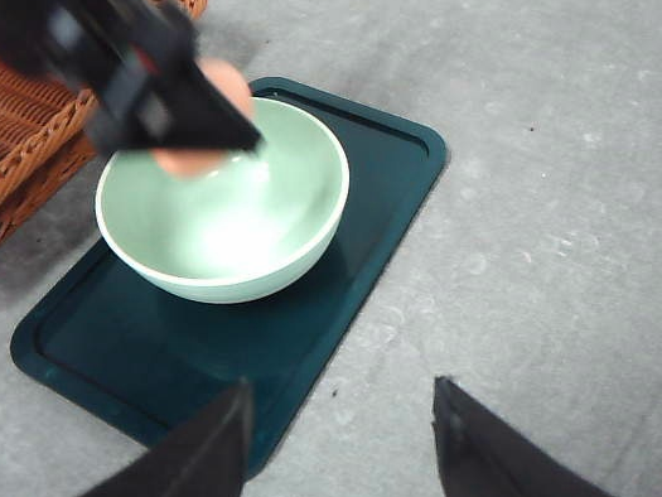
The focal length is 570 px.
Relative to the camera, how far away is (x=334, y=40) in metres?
0.478

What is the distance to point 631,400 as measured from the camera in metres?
0.294

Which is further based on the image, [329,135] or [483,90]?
[483,90]

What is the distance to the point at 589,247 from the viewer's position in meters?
0.350

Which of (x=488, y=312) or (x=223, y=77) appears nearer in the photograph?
(x=223, y=77)

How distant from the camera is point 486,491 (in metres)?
0.088

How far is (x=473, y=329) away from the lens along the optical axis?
321mm

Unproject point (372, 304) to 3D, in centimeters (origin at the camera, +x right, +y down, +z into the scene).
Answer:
(2.4, 3.3, 33.3)

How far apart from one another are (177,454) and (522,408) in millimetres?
244

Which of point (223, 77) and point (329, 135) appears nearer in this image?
point (223, 77)

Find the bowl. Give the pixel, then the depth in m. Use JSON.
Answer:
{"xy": [293, 230], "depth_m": 0.346}

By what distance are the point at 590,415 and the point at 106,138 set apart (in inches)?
10.68

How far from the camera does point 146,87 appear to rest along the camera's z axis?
0.758 ft

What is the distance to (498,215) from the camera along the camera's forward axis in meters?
0.368

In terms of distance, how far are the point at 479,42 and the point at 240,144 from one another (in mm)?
291

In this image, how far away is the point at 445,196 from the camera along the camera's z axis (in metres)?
0.378

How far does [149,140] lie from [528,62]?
12.83 inches

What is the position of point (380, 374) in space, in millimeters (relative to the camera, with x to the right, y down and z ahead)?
(27, 68, 308)
